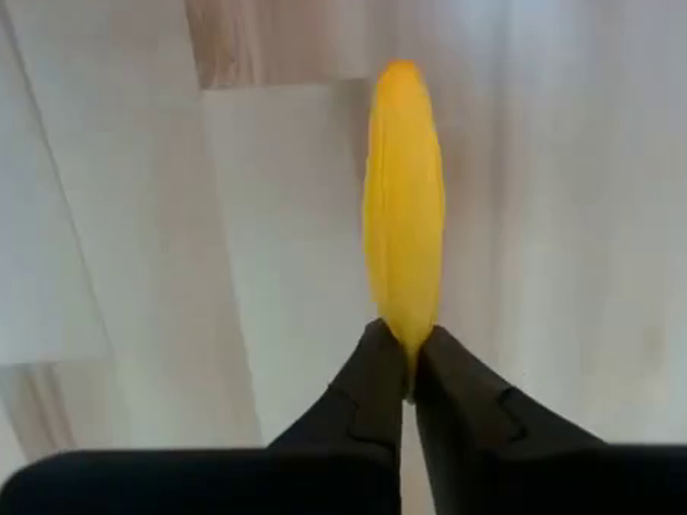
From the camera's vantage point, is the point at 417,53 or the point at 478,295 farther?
the point at 478,295

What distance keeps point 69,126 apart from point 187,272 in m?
0.050

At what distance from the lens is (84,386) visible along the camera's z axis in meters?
0.165

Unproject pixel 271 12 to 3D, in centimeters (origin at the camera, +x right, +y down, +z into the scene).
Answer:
(-1.8, -6.0, 12.2)

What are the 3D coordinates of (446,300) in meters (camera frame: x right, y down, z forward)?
(0.031, 0.013, 0.148)

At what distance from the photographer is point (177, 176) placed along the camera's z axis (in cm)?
13.8

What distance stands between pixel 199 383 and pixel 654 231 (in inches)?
5.75

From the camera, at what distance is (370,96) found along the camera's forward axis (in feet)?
0.417

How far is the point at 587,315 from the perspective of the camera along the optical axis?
148 mm

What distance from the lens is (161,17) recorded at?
123 mm

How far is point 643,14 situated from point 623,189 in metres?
0.043

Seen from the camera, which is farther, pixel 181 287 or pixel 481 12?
pixel 181 287

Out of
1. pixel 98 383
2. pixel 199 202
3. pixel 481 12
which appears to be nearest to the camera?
pixel 481 12

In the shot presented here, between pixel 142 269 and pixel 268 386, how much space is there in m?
0.054

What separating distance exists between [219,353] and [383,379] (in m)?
0.094

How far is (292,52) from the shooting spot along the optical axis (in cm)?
12.5

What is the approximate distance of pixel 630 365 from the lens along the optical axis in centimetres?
15.4

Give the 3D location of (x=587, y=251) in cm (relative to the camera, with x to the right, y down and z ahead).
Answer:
(7.0, -0.2, 14.0)

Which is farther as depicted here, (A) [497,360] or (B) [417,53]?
(A) [497,360]

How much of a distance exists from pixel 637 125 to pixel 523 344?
2.75 inches

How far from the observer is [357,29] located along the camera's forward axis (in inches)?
4.80

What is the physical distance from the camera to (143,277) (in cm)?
14.9

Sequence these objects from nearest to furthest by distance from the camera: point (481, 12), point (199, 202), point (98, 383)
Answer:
point (481, 12)
point (199, 202)
point (98, 383)
